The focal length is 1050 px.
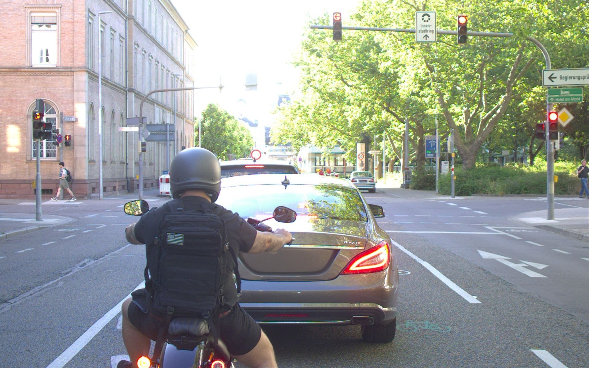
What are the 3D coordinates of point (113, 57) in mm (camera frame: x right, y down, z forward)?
(-9177, -6229, 53822)

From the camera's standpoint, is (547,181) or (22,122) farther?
(547,181)

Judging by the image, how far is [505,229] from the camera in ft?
86.3

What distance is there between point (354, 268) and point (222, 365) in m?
3.24

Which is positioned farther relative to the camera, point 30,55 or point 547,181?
point 547,181

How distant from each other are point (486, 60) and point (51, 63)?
20.4 m

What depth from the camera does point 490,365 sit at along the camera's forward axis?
8.17m

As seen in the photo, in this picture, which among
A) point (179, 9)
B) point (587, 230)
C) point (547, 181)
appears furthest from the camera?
point (179, 9)

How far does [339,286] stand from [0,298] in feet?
20.1

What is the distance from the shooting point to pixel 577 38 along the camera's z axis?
49668mm

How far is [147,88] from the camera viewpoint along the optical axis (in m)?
63.4

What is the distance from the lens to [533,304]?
11.8 meters

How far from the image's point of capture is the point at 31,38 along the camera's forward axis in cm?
4834

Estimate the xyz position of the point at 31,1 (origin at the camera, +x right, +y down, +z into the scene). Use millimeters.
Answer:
(-12016, -8162, 48293)

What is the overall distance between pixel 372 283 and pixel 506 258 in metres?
10.3

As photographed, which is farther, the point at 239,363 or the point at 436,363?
the point at 436,363

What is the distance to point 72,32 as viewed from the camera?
48.3 metres

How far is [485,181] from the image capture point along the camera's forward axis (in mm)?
54668

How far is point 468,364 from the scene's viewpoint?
8.23m

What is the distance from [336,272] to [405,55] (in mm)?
53610

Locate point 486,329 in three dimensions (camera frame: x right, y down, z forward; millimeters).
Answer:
(1839, 1405, 9953)

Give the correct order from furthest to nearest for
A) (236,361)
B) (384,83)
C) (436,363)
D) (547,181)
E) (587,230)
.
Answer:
(384,83)
(547,181)
(587,230)
(436,363)
(236,361)

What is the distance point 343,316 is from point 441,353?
1.23 metres
